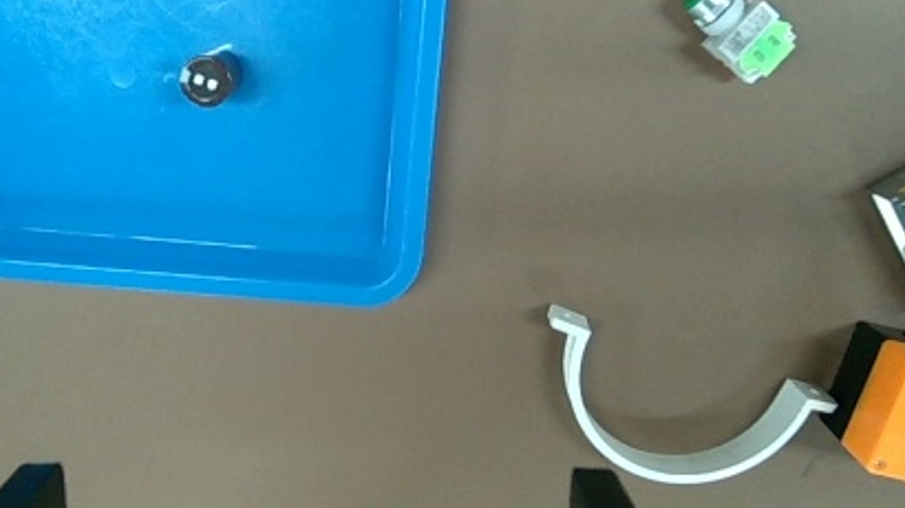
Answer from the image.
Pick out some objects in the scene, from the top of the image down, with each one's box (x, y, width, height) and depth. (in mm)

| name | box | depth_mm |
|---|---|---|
| black round button | [179, 51, 62, 57] | 494 |
| white curved plastic handle | [547, 305, 290, 179] | 560 |

